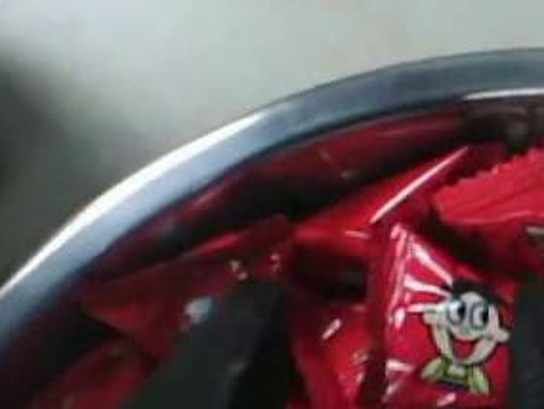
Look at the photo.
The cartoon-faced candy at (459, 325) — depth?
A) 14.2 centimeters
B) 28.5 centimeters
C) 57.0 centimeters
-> A
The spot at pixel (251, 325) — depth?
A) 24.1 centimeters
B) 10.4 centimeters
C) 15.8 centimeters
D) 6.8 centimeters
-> B
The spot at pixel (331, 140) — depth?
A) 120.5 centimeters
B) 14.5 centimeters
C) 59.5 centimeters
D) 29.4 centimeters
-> B
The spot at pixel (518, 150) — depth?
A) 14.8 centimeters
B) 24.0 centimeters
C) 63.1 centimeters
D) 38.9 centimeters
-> A
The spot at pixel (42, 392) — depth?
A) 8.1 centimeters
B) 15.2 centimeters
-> B
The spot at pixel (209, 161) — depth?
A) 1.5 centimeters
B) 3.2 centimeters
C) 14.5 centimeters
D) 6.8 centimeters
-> C
